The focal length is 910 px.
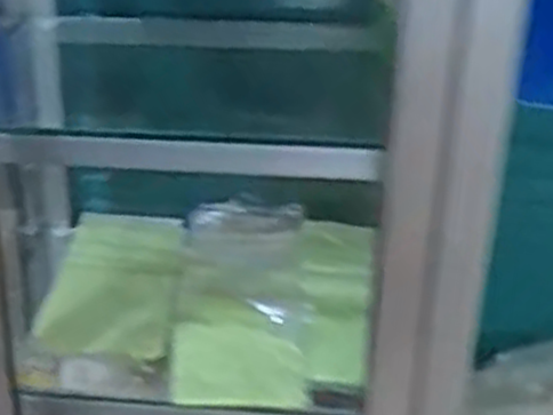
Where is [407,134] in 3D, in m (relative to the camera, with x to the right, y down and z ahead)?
(0.072, -0.041, 0.517)

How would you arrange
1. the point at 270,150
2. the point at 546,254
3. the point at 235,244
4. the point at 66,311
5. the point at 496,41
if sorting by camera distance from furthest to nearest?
1. the point at 546,254
2. the point at 235,244
3. the point at 66,311
4. the point at 270,150
5. the point at 496,41

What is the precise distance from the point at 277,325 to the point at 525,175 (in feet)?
1.039

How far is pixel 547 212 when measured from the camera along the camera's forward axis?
92.2 centimetres

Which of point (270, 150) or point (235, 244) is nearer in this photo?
point (270, 150)

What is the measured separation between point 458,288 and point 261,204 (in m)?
0.317

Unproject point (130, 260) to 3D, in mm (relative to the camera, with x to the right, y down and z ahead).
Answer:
(-125, 45, 771)

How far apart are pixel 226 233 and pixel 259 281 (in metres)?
0.102

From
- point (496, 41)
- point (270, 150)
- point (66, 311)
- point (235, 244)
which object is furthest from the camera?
point (235, 244)

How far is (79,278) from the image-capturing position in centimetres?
75.3

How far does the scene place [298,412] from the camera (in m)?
0.650

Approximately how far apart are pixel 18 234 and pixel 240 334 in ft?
0.909

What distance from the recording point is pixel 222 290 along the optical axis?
0.746m

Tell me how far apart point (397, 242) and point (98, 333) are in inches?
10.67

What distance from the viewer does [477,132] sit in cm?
51.3

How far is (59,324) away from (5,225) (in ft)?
0.574

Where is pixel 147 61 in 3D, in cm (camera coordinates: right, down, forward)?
(-11.2, -12.8, 78.3)

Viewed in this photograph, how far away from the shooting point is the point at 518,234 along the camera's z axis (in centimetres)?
93.7

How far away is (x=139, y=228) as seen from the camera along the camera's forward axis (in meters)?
0.830

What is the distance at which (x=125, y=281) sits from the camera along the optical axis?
739mm

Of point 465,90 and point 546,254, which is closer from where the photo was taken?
point 465,90

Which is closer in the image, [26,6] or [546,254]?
[26,6]

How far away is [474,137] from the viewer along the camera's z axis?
51.4cm
